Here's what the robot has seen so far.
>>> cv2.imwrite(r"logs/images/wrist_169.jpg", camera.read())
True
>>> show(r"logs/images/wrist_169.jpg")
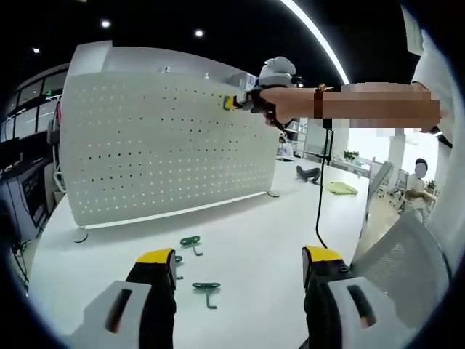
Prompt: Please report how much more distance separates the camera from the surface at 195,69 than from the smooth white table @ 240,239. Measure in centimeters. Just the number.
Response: 200.3

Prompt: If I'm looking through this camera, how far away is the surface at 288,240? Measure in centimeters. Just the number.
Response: 34.2

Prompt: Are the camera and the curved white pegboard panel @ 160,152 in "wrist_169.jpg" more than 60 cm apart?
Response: nope

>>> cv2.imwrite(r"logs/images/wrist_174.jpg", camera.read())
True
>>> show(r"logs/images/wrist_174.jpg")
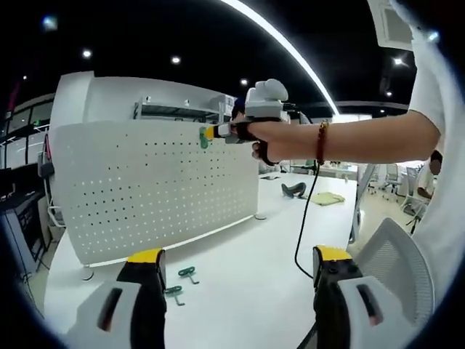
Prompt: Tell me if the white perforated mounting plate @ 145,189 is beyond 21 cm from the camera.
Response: yep

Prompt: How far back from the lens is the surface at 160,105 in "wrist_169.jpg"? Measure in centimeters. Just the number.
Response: 29.6

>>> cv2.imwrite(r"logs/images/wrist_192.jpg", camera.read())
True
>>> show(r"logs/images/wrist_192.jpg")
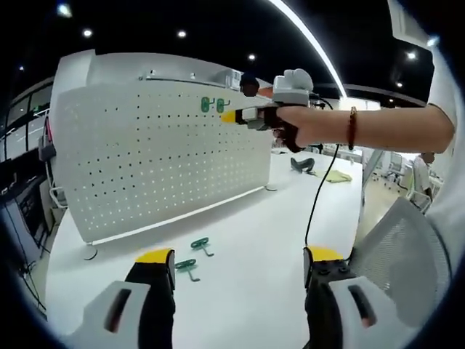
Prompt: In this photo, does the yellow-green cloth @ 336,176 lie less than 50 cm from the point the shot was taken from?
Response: nope

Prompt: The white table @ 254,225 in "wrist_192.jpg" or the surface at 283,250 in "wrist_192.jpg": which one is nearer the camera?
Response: surface at 283,250 in "wrist_192.jpg"

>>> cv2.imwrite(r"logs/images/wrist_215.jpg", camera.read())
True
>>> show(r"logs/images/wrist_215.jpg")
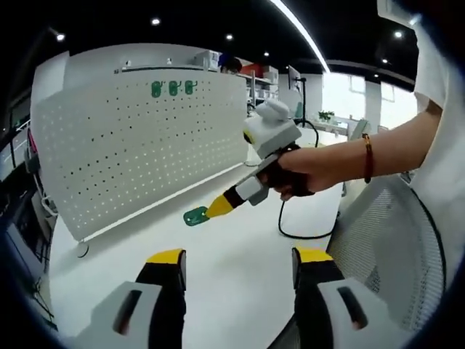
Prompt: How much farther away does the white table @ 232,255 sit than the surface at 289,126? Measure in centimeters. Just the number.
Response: 6.5

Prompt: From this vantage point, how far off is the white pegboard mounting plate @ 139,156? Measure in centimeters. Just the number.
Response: 33.0

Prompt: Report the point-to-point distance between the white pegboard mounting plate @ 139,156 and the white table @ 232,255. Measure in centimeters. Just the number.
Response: 31.8

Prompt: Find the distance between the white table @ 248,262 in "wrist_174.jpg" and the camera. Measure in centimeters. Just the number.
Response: 36.3

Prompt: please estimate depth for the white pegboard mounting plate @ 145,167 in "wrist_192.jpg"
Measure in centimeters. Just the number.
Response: 31.6

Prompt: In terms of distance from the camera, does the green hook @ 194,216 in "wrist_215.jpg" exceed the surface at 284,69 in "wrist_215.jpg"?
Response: nope

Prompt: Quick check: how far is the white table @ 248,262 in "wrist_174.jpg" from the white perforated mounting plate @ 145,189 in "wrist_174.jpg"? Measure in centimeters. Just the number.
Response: 32.8

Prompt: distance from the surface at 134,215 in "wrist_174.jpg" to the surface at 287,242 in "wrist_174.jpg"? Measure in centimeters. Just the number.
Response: 46.0

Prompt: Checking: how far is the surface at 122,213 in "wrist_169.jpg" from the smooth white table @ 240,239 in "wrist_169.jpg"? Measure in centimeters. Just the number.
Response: 30.5

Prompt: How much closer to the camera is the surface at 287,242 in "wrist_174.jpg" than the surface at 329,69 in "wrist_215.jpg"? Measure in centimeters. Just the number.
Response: 302.8

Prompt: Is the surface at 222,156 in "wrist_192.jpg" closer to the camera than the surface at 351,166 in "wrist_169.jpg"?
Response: yep

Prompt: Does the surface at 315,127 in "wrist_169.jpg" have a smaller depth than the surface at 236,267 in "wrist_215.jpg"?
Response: nope

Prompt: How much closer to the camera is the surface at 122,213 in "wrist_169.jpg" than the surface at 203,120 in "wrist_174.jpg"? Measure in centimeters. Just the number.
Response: 276.4

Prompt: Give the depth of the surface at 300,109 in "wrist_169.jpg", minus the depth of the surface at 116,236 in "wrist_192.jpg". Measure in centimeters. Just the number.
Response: -6.1

